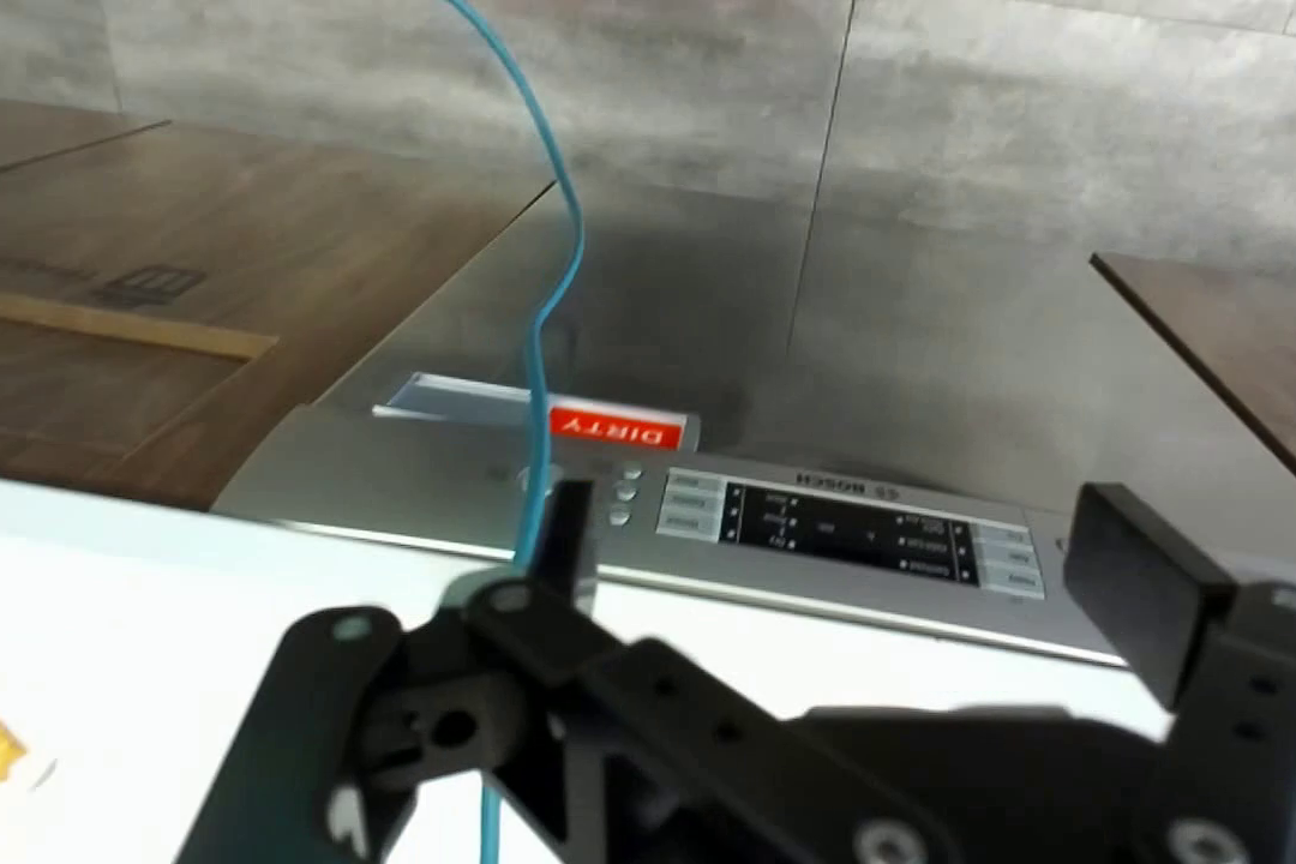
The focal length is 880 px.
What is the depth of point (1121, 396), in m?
0.599
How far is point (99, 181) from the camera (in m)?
0.847
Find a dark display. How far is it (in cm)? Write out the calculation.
Position in the image: (918, 544)
Endpoints: (724, 511), (974, 554)
Apparent span = √((974 - 724)² + (554 - 511)²) = 254 px
Real span ≈ 11.3 cm
Depth = focal length × real span / apparent span = 880 × 11.3 / 254 = 39.1 cm
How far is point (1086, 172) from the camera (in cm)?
109.3
